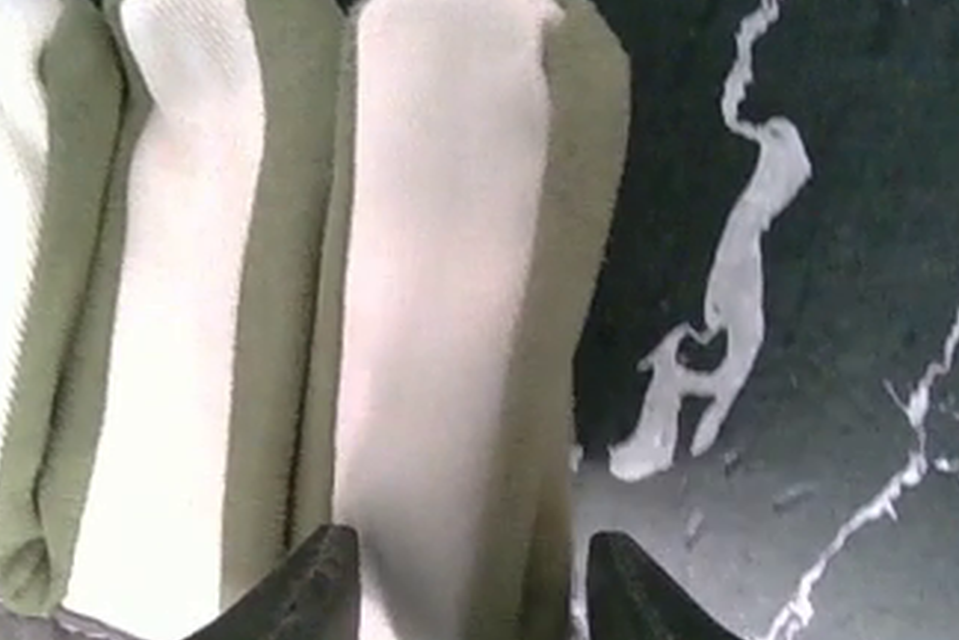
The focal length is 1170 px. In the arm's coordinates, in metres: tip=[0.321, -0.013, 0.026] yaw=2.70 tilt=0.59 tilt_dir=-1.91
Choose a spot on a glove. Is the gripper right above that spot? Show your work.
Glove: at (253, 253)
Going straight down, the gripper lands at: (471, 555)
Gap right in the picture ≈ -0.026 m
Gap up in the picture ≈ 0.039 m
Picture right, in the arm's axes = (cos(yaw), sin(yaw)) = (cos(2.70), sin(2.70)) = (-0.904, 0.427)
Picture up, in the arm's axes = (-sin(yaw), cos(yaw)) = (-0.427, -0.904)
Move = gap right * picture right + gap up * picture up = -0.026 * (-0.904, 0.427) + 0.039 * (-0.427, -0.904) = (0.007, -0.046) m
New position = tip + move = (0.321, -0.013) + (0.007, -0.046) = (0.328, -0.059) m
Distance to move = sqrt(0.007^2 + (-0.046)^2) = 0.047 m
Lined up (within 0.02 m)? 0.047 >= 0.02, so no
